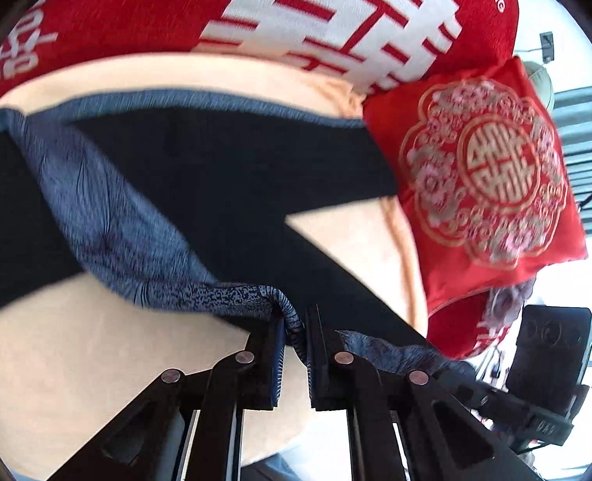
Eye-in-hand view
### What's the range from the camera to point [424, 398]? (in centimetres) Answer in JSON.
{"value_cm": 5.4}

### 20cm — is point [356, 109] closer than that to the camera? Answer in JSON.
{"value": false}

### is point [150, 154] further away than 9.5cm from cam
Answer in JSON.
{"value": true}

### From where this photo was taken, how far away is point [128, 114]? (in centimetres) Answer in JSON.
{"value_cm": 16.3}

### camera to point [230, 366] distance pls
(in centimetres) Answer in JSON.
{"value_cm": 7.2}

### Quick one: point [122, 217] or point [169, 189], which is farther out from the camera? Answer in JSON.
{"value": "point [169, 189]"}

